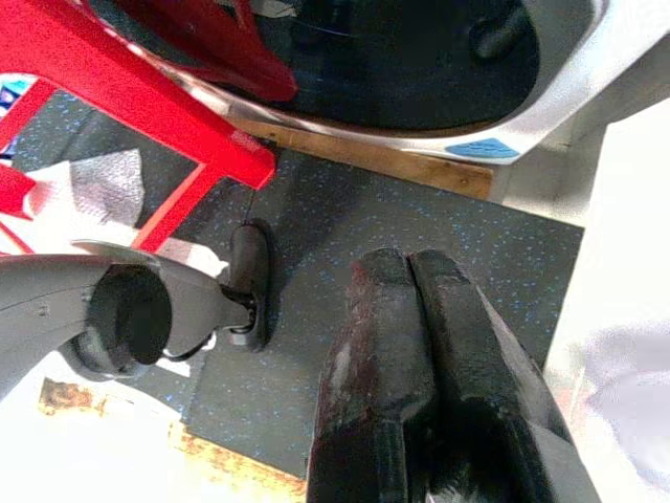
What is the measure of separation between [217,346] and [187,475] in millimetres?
249

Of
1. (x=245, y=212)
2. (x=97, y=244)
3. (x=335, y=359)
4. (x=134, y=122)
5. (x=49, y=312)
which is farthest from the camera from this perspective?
(x=245, y=212)

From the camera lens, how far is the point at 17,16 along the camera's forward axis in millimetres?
299

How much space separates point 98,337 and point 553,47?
351mm

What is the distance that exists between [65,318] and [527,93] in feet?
1.267

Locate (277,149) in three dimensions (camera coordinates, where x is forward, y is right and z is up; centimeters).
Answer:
(68.1, -9.7, 15.7)

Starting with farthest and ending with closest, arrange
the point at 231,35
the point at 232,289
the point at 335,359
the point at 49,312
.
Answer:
the point at 232,289 > the point at 231,35 > the point at 49,312 > the point at 335,359

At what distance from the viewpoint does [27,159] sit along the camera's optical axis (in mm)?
758

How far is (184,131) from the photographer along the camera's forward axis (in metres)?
0.486

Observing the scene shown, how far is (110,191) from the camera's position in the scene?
71.8cm

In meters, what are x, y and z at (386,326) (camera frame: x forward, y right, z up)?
(0.064, 0.007, -0.012)

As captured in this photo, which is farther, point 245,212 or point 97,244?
point 245,212

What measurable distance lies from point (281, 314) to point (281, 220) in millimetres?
149

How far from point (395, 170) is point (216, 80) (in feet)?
1.019

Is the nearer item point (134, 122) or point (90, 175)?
point (134, 122)

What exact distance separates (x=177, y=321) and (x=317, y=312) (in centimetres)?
29.3

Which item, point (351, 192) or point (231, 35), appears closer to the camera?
point (231, 35)

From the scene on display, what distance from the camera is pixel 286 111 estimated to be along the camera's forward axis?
66.9 centimetres

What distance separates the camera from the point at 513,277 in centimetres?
62.1

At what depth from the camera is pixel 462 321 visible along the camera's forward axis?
0.064 meters

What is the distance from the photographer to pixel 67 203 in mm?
732

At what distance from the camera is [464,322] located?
0.064 meters

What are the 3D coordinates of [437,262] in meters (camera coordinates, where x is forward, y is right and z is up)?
(0.080, 0.019, -0.003)
